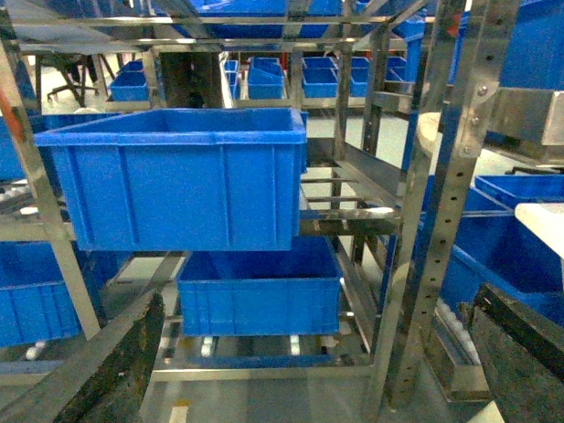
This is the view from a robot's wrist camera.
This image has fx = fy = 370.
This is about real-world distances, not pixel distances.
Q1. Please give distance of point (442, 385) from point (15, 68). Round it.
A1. 1.02 metres.

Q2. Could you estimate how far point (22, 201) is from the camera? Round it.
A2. 0.89 metres.

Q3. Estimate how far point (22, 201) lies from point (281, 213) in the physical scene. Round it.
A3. 0.72 metres.

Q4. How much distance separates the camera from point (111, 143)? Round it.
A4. 0.47 metres.

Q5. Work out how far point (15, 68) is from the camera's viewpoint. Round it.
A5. 0.57 metres.

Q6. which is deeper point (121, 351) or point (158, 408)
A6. Point (158, 408).

